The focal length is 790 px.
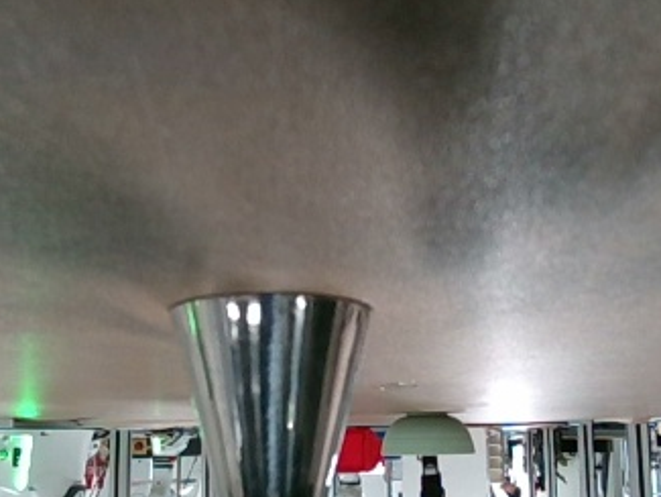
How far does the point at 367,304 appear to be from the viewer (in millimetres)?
154

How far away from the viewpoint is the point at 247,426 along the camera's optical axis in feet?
0.467

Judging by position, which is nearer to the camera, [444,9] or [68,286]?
[444,9]

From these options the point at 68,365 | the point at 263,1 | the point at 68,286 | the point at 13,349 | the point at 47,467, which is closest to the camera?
the point at 263,1

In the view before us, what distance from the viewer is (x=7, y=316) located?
0.550ft

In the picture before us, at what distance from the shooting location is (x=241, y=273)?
127 mm

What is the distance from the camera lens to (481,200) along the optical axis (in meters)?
0.091

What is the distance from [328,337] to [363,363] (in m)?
0.136

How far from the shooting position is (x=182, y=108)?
0.212 ft

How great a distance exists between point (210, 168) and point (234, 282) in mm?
57

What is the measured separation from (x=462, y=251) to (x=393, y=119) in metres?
0.050

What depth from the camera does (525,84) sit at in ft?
0.203

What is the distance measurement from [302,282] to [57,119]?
2.88 inches

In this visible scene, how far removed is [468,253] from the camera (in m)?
0.117

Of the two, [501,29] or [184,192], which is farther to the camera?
[184,192]

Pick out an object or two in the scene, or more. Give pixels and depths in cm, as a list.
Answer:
- jigger (267, 416): 14.2 cm

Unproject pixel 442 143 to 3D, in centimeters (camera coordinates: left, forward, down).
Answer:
(-1.0, 7.4, -1.0)

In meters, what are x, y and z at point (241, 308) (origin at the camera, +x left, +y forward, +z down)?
(0.016, 0.143, 0.011)
